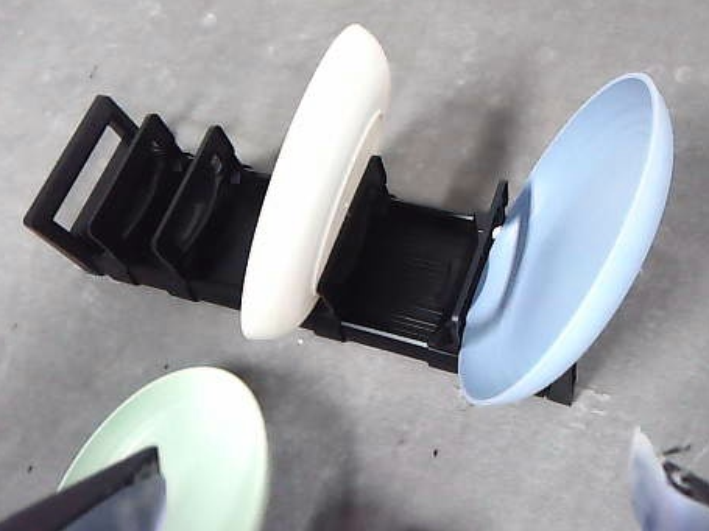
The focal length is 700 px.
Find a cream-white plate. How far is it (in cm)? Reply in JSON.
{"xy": [317, 178], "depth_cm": 32.8}
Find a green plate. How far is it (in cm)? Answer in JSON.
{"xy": [181, 497], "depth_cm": 48.0}
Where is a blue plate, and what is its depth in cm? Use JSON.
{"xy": [571, 240], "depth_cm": 41.0}
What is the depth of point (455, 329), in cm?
45.6
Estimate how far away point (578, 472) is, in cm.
43.9
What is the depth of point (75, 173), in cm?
52.0
